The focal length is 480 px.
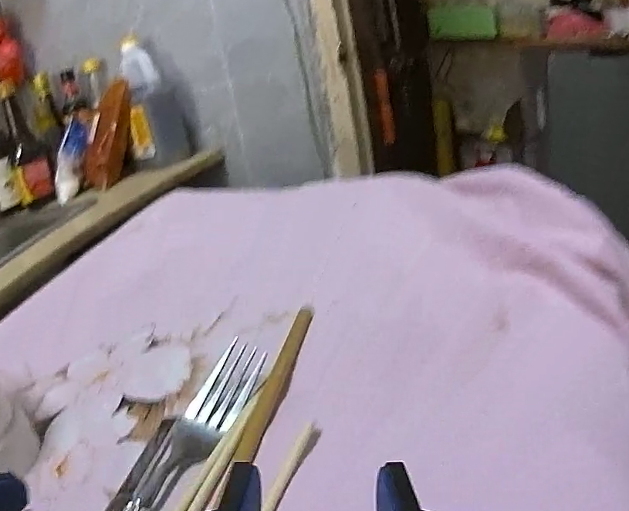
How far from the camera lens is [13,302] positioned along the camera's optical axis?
1.536 feet

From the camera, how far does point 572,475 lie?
5.62 inches

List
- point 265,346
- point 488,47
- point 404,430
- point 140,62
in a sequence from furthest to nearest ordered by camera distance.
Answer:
point 488,47 > point 140,62 > point 265,346 > point 404,430

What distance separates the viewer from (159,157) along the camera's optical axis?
0.792m

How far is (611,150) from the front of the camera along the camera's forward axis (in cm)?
89.7

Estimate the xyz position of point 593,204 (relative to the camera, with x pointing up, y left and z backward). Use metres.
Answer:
(0.148, -0.638, -0.964)

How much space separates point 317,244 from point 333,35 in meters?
0.488

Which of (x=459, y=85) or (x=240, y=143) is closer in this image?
(x=240, y=143)

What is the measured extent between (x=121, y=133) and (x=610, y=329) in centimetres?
78.8

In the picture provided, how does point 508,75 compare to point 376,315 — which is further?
point 508,75

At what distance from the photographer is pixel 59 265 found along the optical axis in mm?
534

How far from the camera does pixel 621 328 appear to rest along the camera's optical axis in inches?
8.47

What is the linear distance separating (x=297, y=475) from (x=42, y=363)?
8.84 inches

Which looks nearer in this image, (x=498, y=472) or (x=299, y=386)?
(x=498, y=472)

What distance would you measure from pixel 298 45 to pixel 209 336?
0.595m

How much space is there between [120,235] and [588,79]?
0.946 metres

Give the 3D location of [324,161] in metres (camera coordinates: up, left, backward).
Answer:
(0.162, -0.017, -0.807)

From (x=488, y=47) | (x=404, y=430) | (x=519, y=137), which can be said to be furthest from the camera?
(x=488, y=47)

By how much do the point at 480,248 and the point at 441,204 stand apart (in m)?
0.070

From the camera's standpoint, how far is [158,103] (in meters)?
0.772

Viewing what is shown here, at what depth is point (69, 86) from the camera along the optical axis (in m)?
0.853

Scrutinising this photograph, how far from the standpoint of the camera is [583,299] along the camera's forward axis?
23.7cm

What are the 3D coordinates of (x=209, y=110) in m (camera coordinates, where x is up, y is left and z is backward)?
(0.271, 0.188, -0.832)
